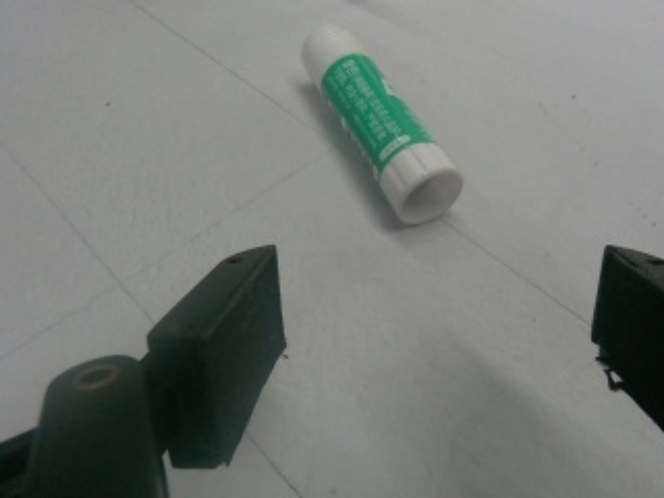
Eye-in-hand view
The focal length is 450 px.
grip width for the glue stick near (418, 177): 2.2 centimetres
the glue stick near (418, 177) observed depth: 14.5 centimetres
